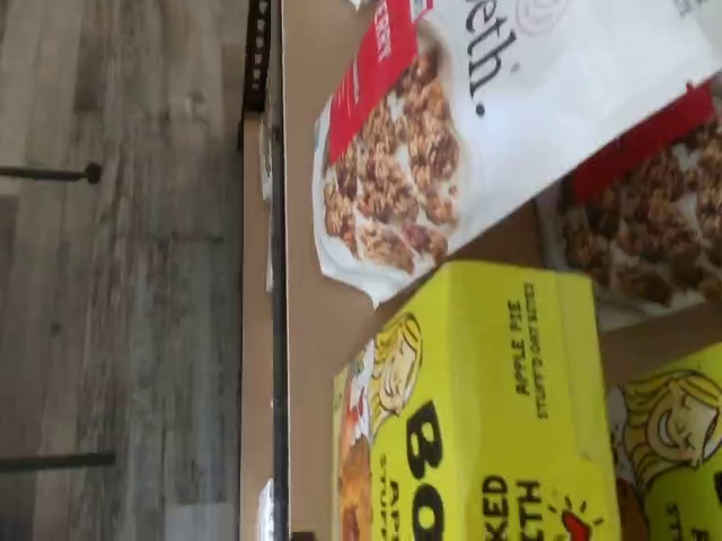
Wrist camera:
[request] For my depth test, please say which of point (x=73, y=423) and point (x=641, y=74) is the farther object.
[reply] point (x=73, y=423)
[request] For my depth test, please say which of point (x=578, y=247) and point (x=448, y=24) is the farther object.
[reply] point (x=578, y=247)
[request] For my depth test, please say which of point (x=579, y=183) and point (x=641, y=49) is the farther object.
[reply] point (x=579, y=183)
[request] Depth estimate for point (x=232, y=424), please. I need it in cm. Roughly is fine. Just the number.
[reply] 102
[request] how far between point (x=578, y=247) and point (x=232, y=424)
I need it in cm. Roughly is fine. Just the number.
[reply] 77
